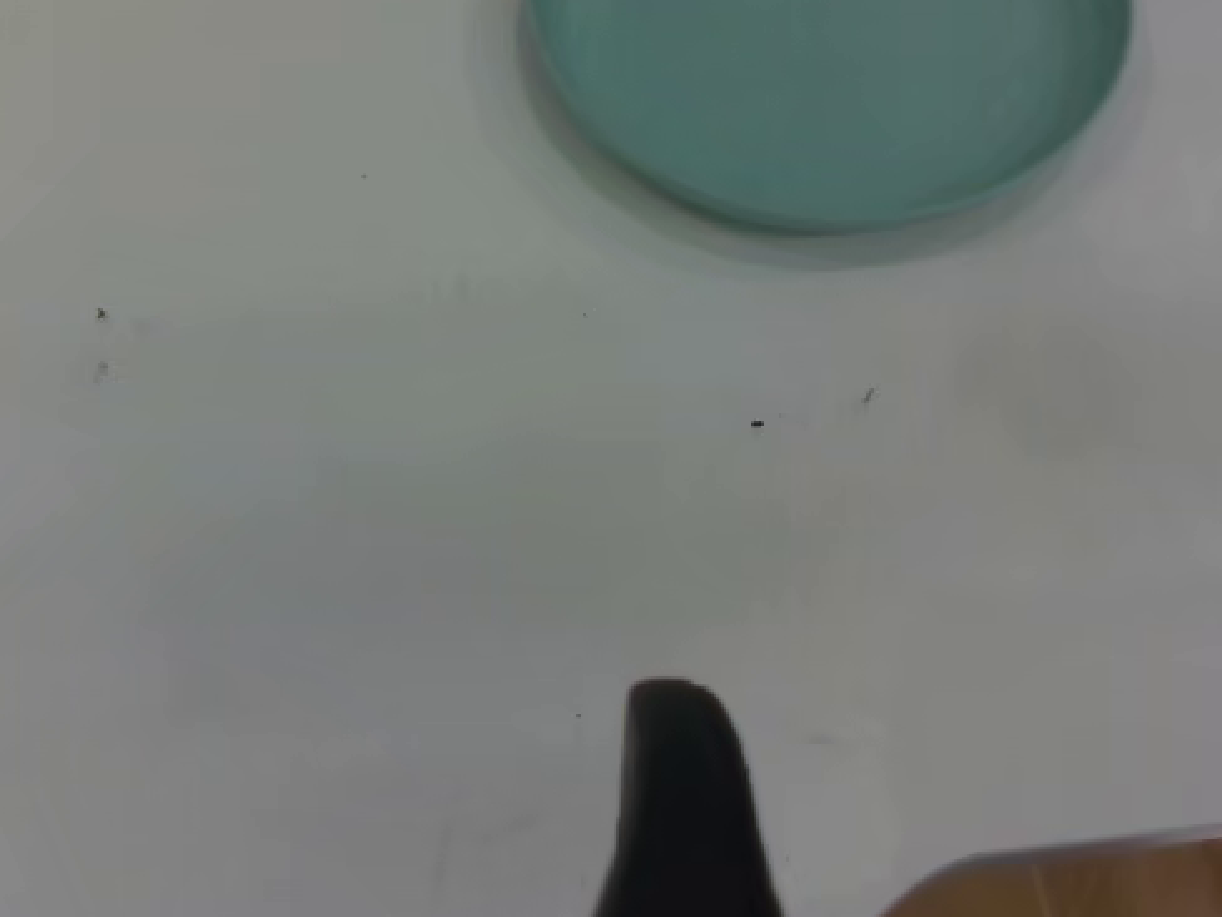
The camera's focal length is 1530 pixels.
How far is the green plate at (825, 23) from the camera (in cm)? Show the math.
Physical span ≈ 19.5 cm
Edges: (534, 27), (1130, 27)
Span in the image = 1130 - 534 = 596 px
Distance from the camera = focal length · physical span / span in the image = 1530 · 19.5 / 596 = 50.1 cm
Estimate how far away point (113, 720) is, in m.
0.435
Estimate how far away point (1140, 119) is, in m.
0.505
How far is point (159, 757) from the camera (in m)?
0.430
